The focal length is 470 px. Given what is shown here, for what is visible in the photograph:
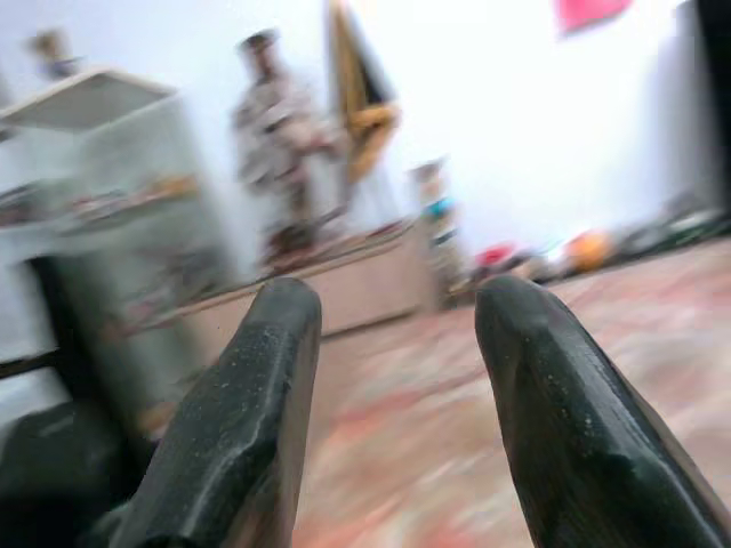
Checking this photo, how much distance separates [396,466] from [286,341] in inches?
16.54

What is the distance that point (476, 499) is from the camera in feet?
1.19

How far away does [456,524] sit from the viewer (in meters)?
0.34

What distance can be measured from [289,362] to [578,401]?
4.1 centimetres

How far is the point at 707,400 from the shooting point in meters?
0.40

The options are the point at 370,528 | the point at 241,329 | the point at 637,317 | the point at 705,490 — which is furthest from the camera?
the point at 637,317

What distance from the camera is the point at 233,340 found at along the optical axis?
0.07 meters

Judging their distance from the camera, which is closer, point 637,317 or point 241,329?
point 241,329

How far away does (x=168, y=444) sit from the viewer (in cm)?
5.8

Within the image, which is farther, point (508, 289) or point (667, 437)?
point (508, 289)

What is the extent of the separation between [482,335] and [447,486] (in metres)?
0.34

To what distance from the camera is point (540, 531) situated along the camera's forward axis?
0.07 metres

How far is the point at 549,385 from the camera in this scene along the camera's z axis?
0.07 m

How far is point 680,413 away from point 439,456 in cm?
21.2

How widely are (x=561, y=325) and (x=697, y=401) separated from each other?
42.6 centimetres

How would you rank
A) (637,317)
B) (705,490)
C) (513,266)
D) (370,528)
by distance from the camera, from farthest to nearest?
1. (513,266)
2. (637,317)
3. (370,528)
4. (705,490)

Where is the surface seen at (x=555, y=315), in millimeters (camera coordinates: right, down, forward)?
(32, 7, 78)

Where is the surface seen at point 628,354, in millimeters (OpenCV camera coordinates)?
(299, 93, 522)

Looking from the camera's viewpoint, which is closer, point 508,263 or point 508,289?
point 508,289

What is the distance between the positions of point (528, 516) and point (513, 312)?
3.3 centimetres

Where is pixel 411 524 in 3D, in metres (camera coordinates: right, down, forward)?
(0.035, 0.197, 0.358)

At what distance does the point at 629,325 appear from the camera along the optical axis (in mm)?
605

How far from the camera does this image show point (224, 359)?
0.07 metres
